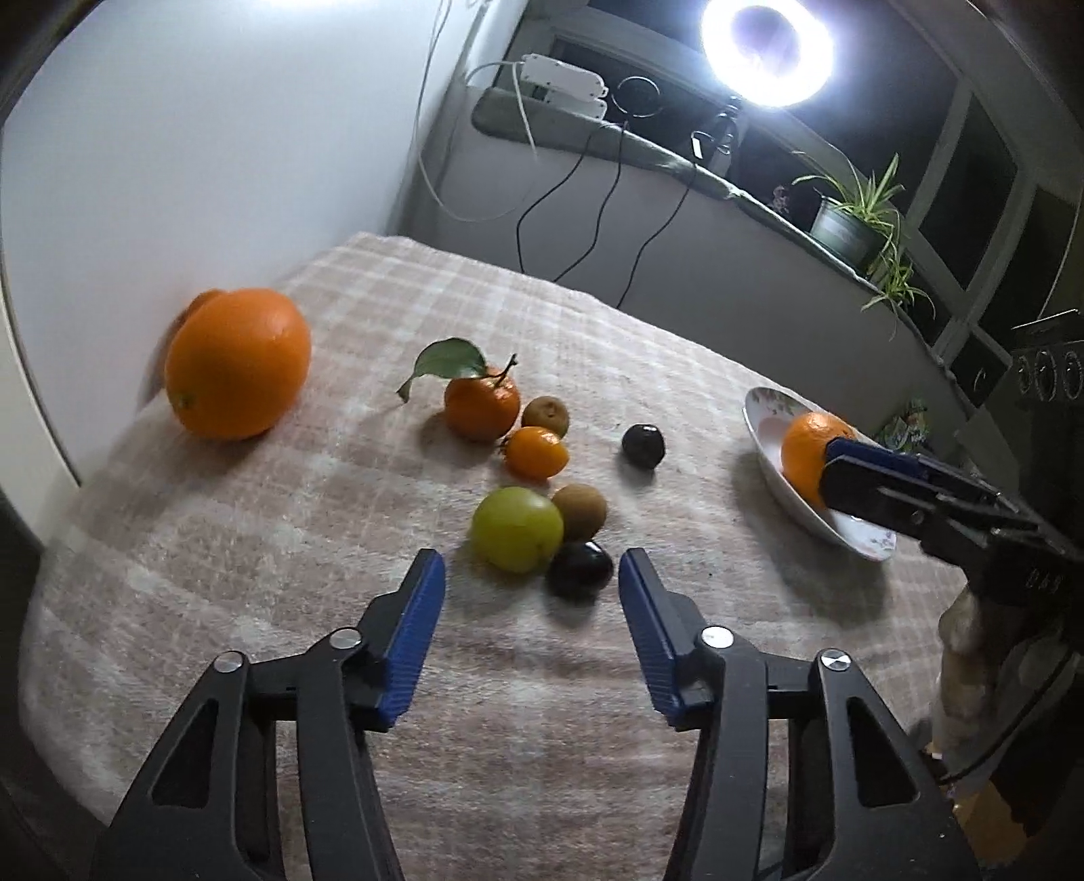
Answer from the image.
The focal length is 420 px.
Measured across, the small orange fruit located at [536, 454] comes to 3 centimetres.
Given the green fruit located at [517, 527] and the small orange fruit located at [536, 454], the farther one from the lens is the small orange fruit.
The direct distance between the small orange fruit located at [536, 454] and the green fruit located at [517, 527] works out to 5 centimetres.
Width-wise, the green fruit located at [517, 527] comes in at 3 centimetres.
